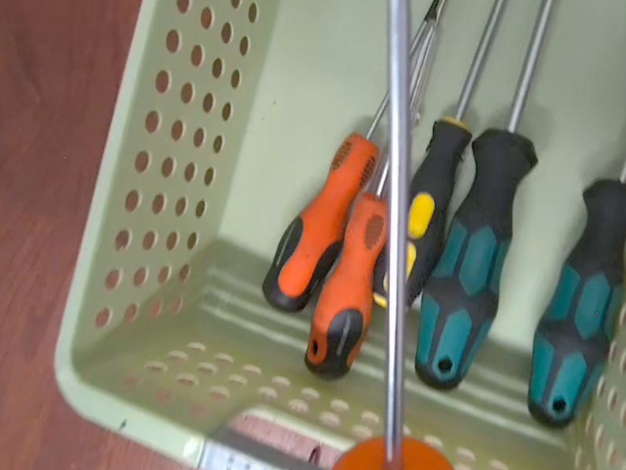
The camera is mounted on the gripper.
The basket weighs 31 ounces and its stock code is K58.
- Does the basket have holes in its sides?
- Yes, it does.
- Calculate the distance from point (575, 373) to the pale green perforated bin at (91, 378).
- 189 mm
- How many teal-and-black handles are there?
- There are two teal-and-black handles.
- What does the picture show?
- A pale green perforated basket on a reddish-brown wooden surface holds several screwdrivers with orange, black-and-yellow and teal handles, with a metal rod in front.
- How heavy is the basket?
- The basket weighs 31 ounces.
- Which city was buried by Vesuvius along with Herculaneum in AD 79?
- Pompeii was buried along with Herculaneum.
